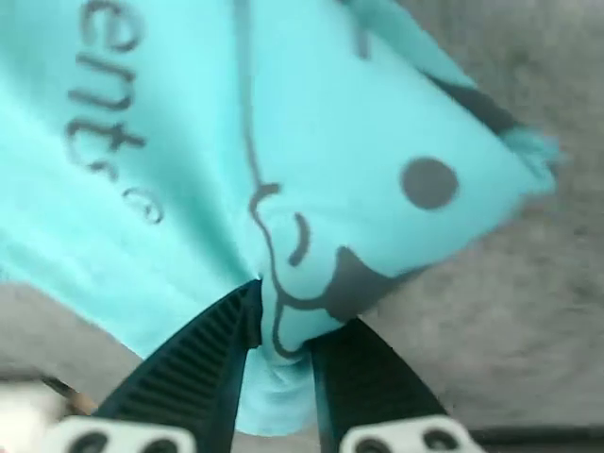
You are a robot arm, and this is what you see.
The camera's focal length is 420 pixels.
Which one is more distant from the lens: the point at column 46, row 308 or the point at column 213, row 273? The point at column 46, row 308.
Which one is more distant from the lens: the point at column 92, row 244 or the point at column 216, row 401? The point at column 92, row 244.
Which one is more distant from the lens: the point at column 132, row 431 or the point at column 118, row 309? The point at column 118, row 309.
